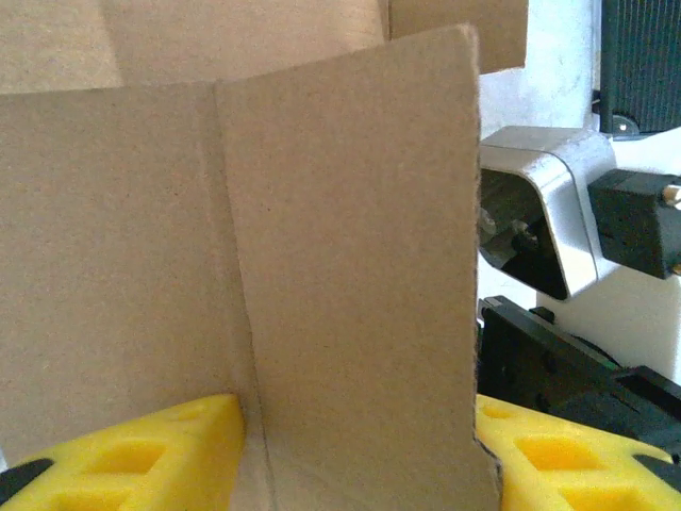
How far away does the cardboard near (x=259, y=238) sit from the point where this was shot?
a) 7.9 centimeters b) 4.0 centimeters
a
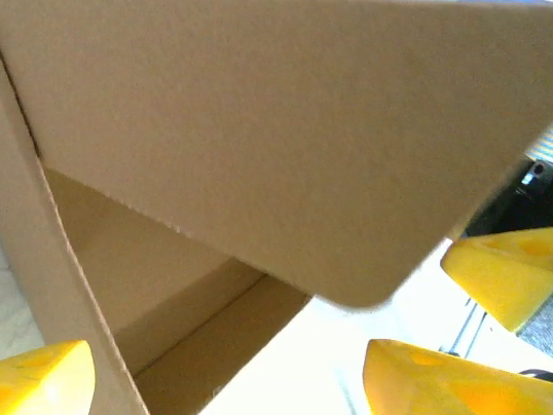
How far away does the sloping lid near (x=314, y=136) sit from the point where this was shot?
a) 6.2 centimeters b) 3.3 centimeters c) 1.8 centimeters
a
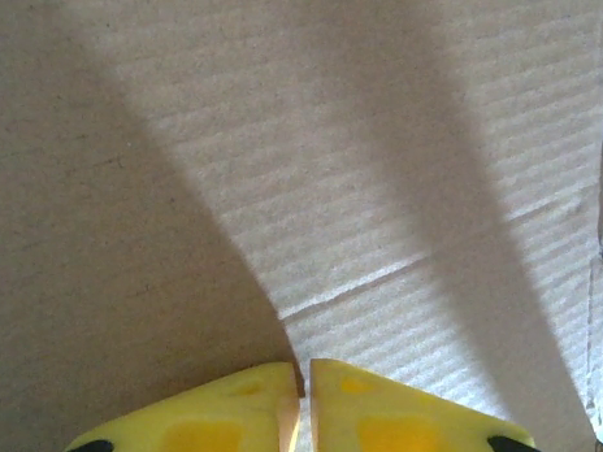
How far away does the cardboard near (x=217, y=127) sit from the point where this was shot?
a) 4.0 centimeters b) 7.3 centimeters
b
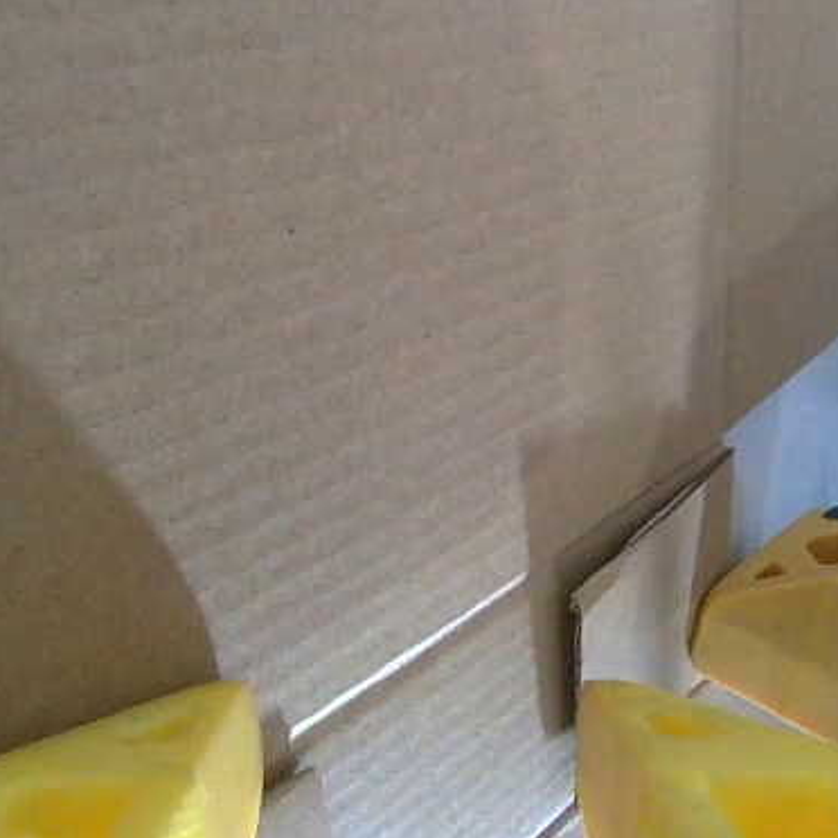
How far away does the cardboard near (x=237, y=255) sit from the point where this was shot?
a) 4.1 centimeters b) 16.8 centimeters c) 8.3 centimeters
c
